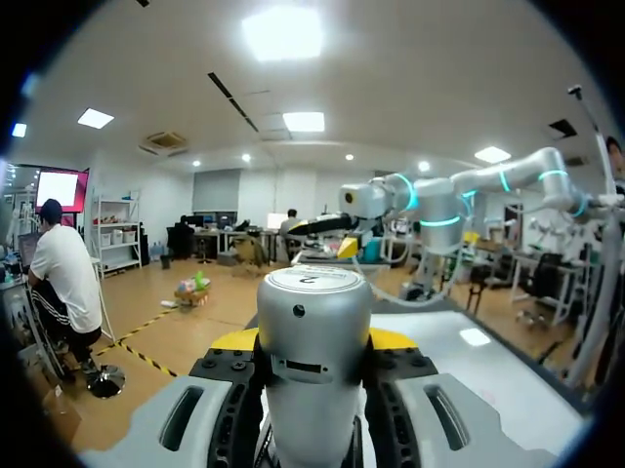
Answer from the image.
### Next: the point at x=162, y=181 or the point at x=380, y=217, which is closer to the camera? Answer in a sentence.
In this photo, of the point at x=162, y=181 and the point at x=380, y=217, the one closer to the camera is the point at x=380, y=217.

### Tell me the distance from the viewpoint to the point at x=270, y=264. Round it. Answer in a sentence.
Looking through the camera, the point at x=270, y=264 is about 4.7 meters away.

### Could you figure out which of the point at x=192, y=157 and the point at x=348, y=84 is farther away? Answer in a sentence.
Between the point at x=348, y=84 and the point at x=192, y=157, the one that lies farther from the camera is the point at x=192, y=157.

### what depth is the point at x=368, y=254 at
Round it. Answer in a sentence.
The distance between the camera and the point at x=368, y=254 comes out to 1.5 meters.

### Depth reading at the point at x=306, y=193? Round it. Answer in a sentence.
The depth of the point at x=306, y=193 is 5.0 meters.

